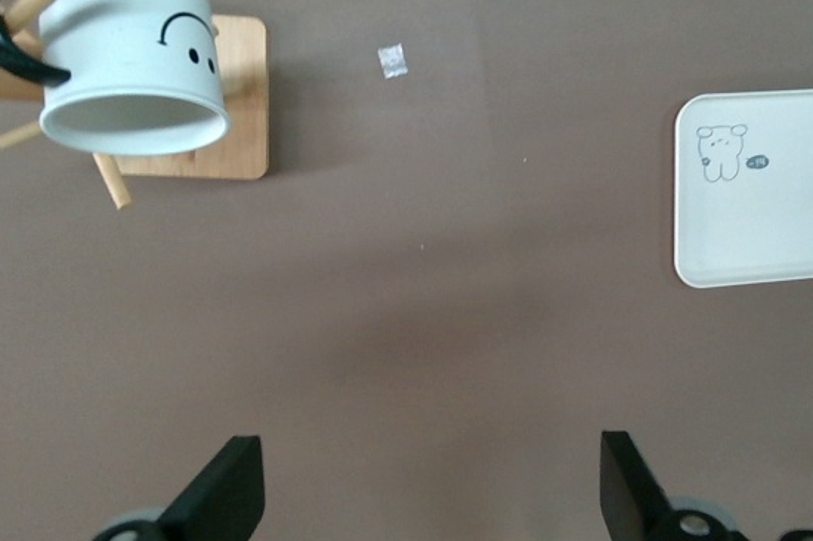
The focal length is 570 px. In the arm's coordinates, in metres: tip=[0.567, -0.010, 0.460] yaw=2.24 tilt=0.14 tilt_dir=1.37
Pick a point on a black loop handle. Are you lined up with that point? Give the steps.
Black loop handle: pixel (12, 59)
Going straight down, the gripper lands at: (423, 204)
Gap right in the image ≈ -0.187 m
Gap up in the image ≈ 0.123 m
Image right, in the arm's axes = (cos(yaw), sin(yaw)) = (cos(2.24), sin(2.24)) = (-0.620, 0.784)
Image up, in the arm's axes = (-sin(yaw), cos(yaw)) = (-0.784, -0.620)
Move = gap right * image right + gap up * image up = -0.187 * (-0.620, 0.784) + 0.123 * (-0.784, -0.620) = (0.020, -0.223) m
New position = tip + move = (0.567, -0.010) + (0.020, -0.223) = (0.587, -0.233) m
Distance to move = sqrt(0.020^2 + (-0.223)^2) = 0.224 m
Lined up (within 0.02 m)? 0.224 >= 0.02, so no
